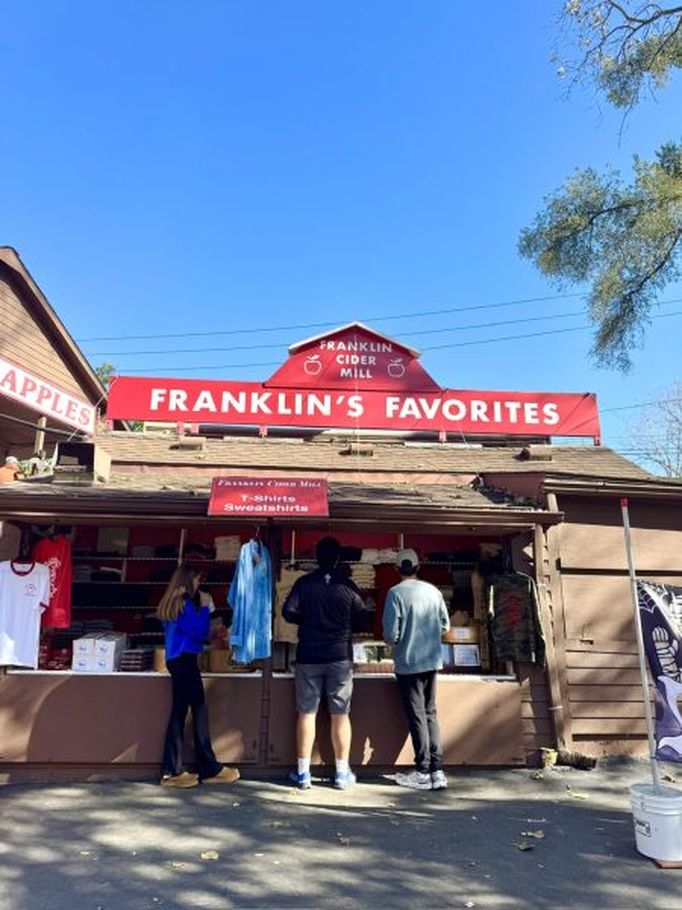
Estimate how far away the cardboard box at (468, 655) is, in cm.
693.0
